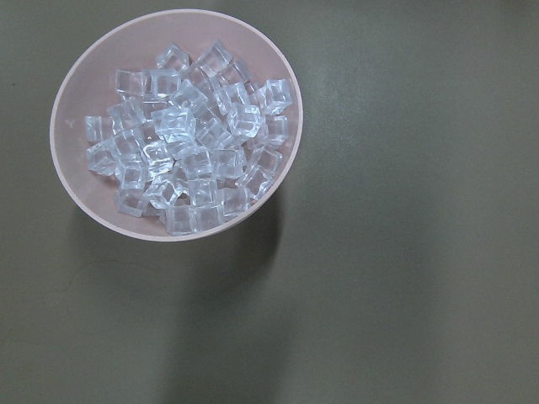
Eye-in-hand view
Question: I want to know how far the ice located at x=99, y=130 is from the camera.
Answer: Approximately 34.4 cm.

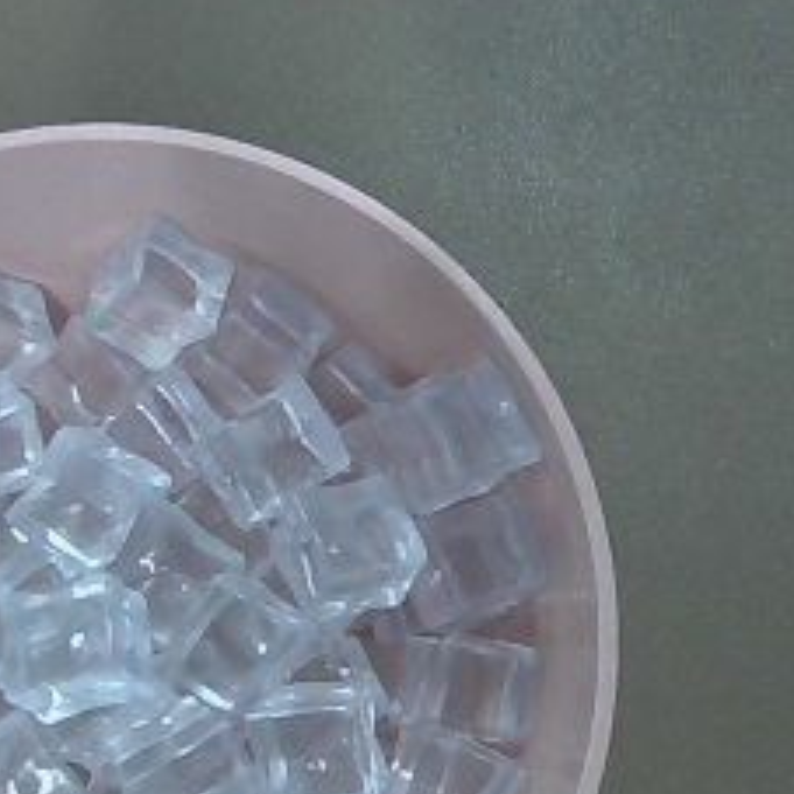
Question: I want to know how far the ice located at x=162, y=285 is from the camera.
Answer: Approximately 34.3 cm.

